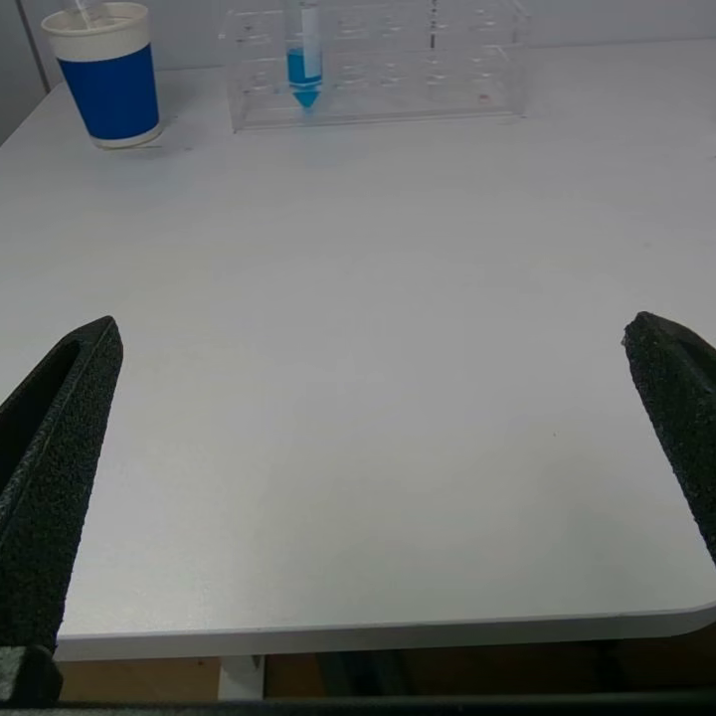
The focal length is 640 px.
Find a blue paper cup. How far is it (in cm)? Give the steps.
Pixel: (104, 53)
Endpoints: (69, 84), (152, 67)
Span in the image = √((152 − 69)² + (84 − 67)²) = 85 px
Real span ≈ 6.4 cm
Distance = focal length × real span ÷ span in the image = 640 × 6.4 ÷ 85 = 48.2 cm
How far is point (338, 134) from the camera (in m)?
0.512
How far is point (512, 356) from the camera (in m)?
0.307
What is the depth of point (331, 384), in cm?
30.2
